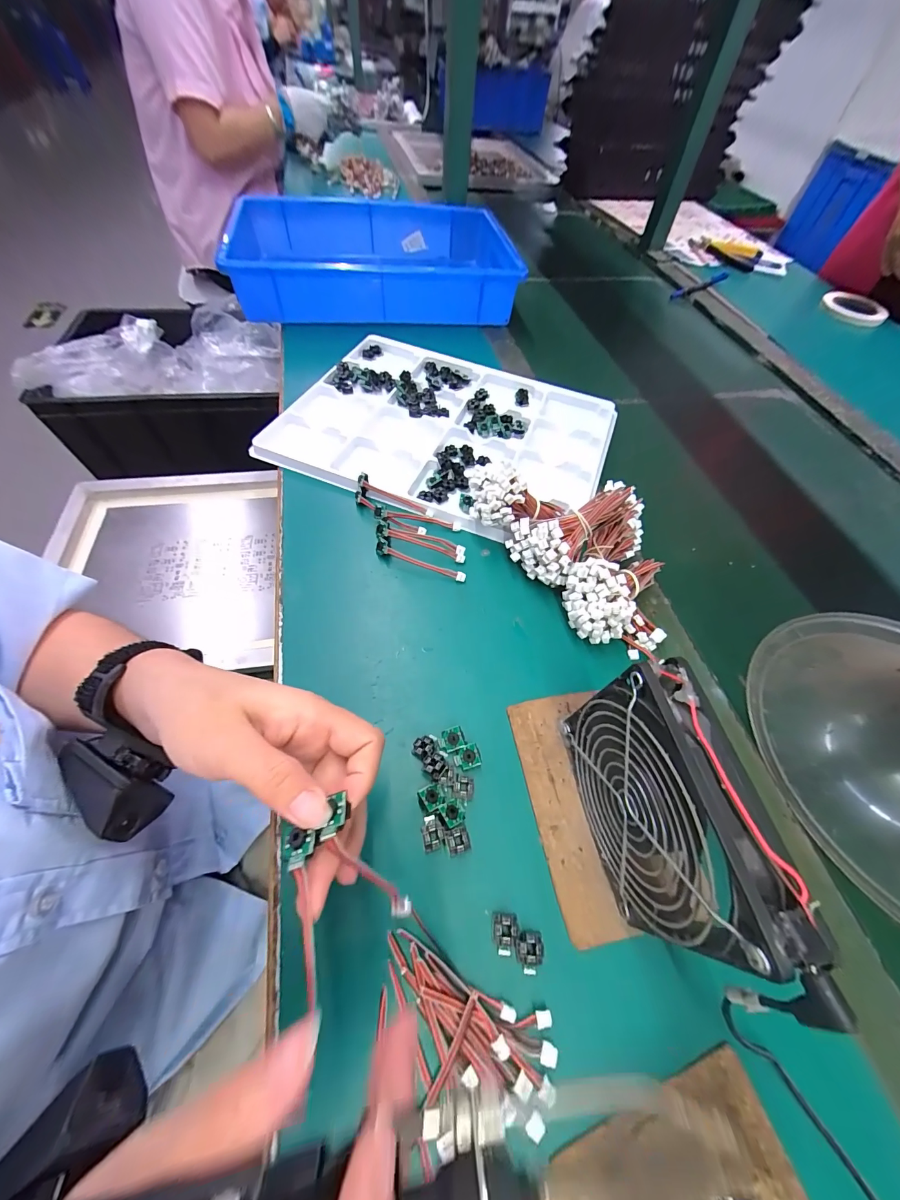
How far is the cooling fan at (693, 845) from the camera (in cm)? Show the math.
Opposite edges: (641, 660), (835, 1032)
True span ≈ 22.5 cm
Apparent span = sqrt((835 - 641)^2 + (1032 - 660)^2) = 420 px
Focal length ≈ 390 px
Distance from the camera = focal length * true span / apparent span = 390 * 22.5 / 420 = 20.9 cm
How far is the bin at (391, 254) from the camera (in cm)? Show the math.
Opposite edges: (216, 260), (525, 265)
True span ≈ 50.0 cm
Apparent span = sqrt((525 - 216)^2 + (265 - 260)^2) = 309 px
Distance from the camera = focal length * true span / apparent span = 390 * 50.0 / 309 = 63.1 cm
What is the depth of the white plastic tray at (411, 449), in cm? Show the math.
Opposite edges: (290, 403), (596, 492)
True span ≈ 38.2 cm
Apparent span = sqrt((596 - 290)^2 + (492 - 403)^2) = 319 px
Distance from the camera = focal length * true span / apparent span = 390 * 38.2 / 319 = 46.7 cm
